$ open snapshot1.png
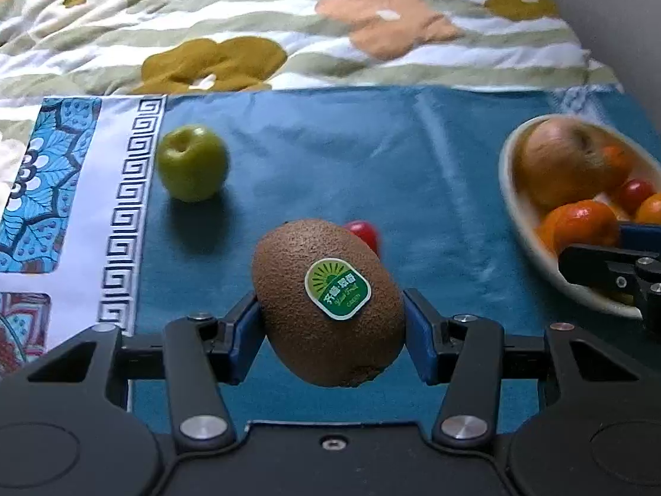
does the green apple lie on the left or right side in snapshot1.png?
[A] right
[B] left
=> [B]
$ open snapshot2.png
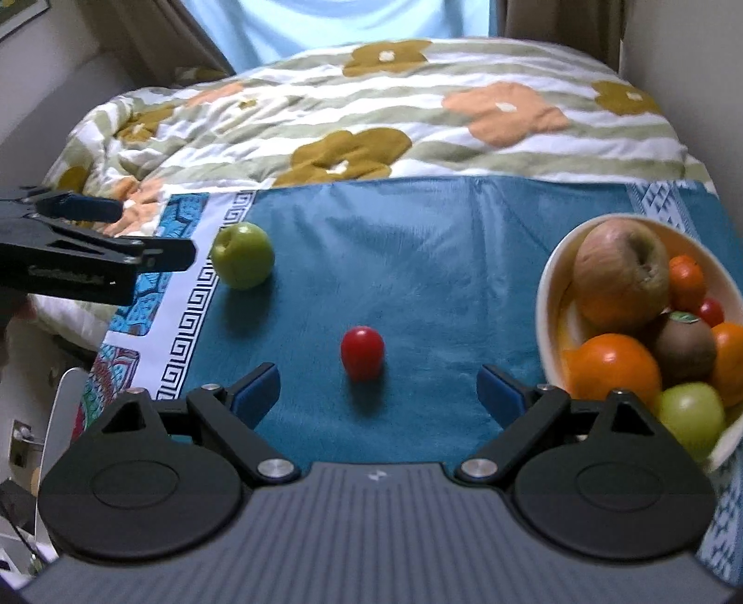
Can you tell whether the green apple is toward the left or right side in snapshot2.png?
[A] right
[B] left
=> [B]
